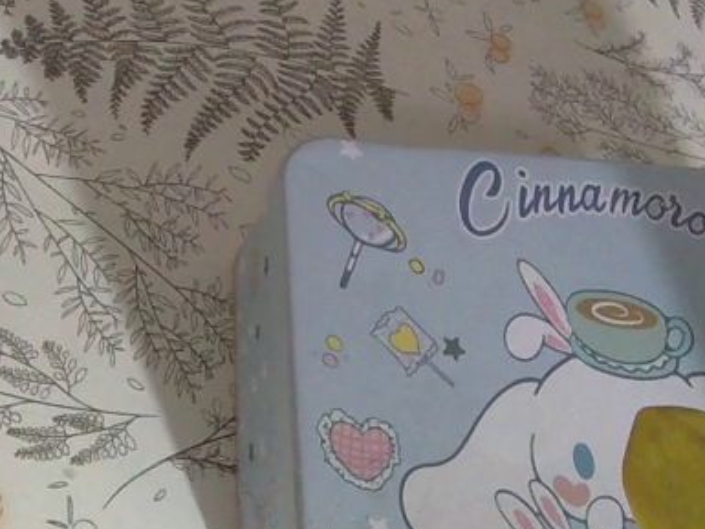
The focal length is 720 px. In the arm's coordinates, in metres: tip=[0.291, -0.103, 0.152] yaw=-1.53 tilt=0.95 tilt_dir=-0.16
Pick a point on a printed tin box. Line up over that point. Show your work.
Printed tin box: pixel (462, 321)
Going straight down, the gripper lands at: (150, 509)
Offset right in the image ~ 0.067 m
Offset up in the image ~ 0.038 m
Image right, in the arm's axes = (cos(yaw), sin(yaw)) = (cos(-1.53), sin(-1.53)) = (0.041, -0.999)
Image up, in the arm's axes = (-sin(yaw), cos(yaw)) = (0.999, 0.041)
Move = offset right * image right + offset up * image up = 0.067 * (0.041, -0.999) + 0.038 * (0.999, 0.041) = (0.041, -0.065) m
Goal = tip + move = (0.291, -0.103) + (0.041, -0.065) = (0.332, -0.168) m
Distance to move = sqrt(0.041**2 + (-0.065)**2) = 0.077 m
Lined up before moving (within 0.02 m)? 0.077 >= 0.02, so no
